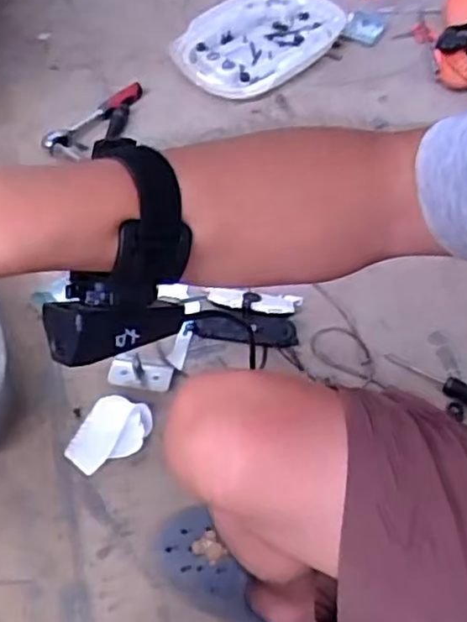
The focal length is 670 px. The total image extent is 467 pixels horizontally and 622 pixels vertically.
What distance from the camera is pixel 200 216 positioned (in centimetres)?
31.7

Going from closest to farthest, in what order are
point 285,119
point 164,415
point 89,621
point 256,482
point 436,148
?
point 436,148
point 256,482
point 89,621
point 164,415
point 285,119

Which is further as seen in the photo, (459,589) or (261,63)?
(261,63)

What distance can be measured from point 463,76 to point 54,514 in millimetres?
1182

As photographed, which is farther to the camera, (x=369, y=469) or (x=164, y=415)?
(x=164, y=415)

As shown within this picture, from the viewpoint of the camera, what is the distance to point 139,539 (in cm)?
83.4

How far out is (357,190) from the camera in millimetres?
354

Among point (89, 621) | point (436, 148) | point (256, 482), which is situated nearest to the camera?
point (436, 148)

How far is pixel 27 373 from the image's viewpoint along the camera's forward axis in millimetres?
928

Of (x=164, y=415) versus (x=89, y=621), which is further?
(x=164, y=415)

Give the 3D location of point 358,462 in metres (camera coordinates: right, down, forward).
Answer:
(0.079, 0.096, 0.415)

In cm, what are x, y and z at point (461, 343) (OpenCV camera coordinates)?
(34.7, 5.1, 101.5)

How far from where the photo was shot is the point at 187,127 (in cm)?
137.9

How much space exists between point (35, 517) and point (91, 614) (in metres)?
0.148

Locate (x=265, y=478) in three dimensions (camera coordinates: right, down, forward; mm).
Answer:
(20, 101, 397)

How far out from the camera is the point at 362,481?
412 millimetres

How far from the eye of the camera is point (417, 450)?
0.427m

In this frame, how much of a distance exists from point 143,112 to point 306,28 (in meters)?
0.486

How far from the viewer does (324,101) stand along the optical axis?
1453 mm

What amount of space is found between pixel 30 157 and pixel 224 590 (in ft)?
3.147

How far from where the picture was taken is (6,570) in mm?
810

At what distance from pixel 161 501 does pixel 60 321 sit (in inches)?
23.18

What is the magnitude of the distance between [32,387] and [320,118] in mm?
857
